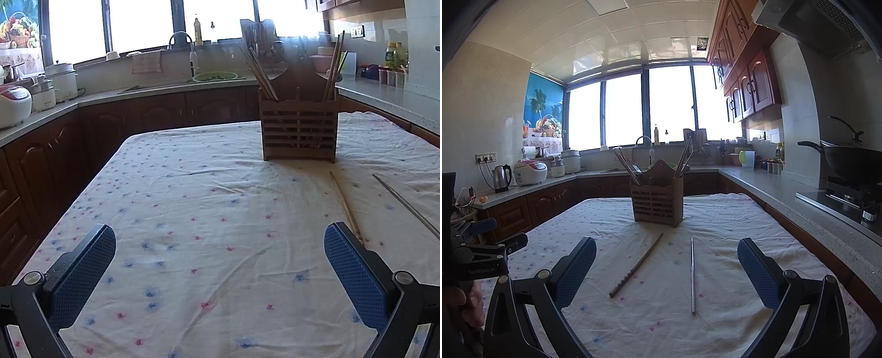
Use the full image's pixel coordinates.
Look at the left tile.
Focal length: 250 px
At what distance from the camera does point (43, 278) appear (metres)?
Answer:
0.065 m.
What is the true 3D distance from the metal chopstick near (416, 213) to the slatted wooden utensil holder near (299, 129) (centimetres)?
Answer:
25.7 cm.
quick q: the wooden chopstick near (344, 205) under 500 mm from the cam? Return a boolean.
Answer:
True
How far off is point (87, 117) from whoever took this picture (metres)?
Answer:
1.434 m.
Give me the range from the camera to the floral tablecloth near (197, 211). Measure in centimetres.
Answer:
35.0 cm.
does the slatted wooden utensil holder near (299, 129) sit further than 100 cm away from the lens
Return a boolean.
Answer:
False
